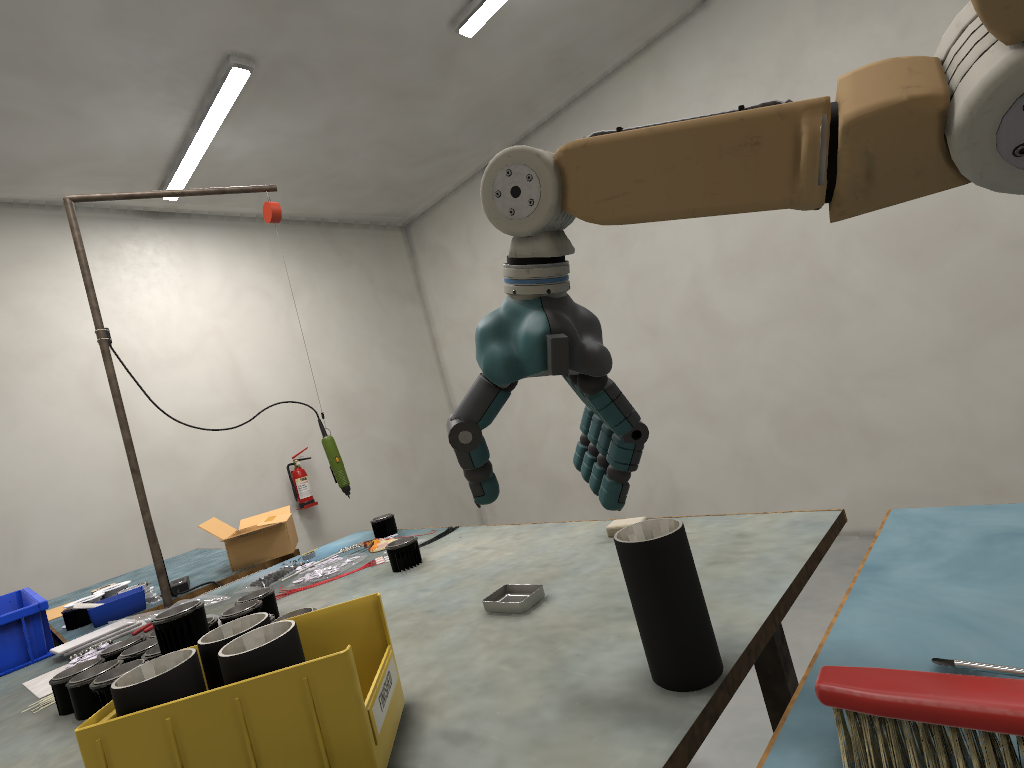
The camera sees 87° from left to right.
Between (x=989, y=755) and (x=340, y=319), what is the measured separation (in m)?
3.966

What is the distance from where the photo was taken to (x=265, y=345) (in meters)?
3.488

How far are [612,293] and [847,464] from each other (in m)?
1.528

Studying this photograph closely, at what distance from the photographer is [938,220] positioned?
219.2 centimetres

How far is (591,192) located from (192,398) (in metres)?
3.327

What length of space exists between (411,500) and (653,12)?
10.930 ft

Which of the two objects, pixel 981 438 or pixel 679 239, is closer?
pixel 981 438

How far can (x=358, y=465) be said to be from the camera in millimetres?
3763

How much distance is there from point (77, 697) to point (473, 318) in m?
3.466

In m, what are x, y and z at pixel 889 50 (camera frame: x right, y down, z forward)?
(1.548, -1.368, 2.210)

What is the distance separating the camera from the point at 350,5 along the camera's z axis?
2091 millimetres

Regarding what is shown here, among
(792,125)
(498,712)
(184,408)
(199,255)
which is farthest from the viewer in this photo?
(199,255)

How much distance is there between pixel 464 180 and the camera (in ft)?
12.913

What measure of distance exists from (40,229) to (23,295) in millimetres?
375

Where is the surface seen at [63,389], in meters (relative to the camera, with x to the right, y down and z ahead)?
(-2.271, 0.028, 2.729)

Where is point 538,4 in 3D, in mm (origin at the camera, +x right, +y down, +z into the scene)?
(116, -1663, 2361)

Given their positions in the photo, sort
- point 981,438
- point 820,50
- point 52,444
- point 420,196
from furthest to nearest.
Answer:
point 420,196 > point 52,444 > point 820,50 > point 981,438

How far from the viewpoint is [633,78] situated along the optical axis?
2962 mm

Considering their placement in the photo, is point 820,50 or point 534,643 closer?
point 534,643

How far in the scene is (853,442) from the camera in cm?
252.6

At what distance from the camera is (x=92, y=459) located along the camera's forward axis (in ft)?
9.022

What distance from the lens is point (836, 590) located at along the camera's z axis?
2.121 m

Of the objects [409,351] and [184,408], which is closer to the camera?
[184,408]
